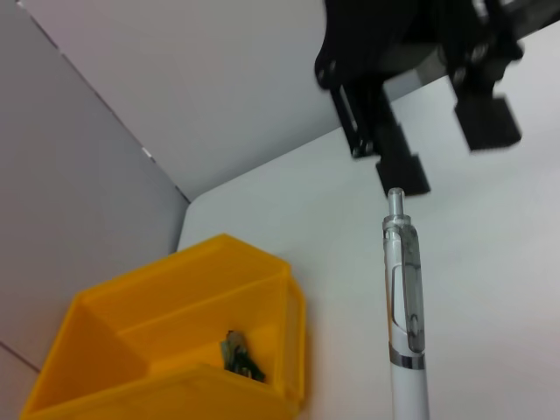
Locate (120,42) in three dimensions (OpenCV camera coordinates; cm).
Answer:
(-20.5, -22.7, 71.8)

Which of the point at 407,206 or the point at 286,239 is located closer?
the point at 407,206

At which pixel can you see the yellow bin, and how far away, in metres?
(167, 323), 0.554 metres

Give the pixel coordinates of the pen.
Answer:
[405,297]

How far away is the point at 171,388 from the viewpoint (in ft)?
1.327

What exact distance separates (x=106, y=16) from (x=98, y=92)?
0.357 feet

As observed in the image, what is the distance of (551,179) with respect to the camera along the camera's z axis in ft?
1.603

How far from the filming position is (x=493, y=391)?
380mm

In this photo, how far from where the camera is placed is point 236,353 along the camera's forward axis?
0.504 m

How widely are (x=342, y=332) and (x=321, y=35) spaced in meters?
0.417

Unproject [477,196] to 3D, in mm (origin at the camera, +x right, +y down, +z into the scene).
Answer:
(198, -15, 524)

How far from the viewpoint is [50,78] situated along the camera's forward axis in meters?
0.681

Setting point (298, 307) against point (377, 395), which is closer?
point (377, 395)

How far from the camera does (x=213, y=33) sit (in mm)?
714

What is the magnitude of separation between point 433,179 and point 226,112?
0.336 m

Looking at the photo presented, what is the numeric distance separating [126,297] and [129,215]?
197 millimetres

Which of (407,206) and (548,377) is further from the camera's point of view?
(407,206)

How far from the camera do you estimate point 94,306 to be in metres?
0.546

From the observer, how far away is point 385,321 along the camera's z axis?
474mm
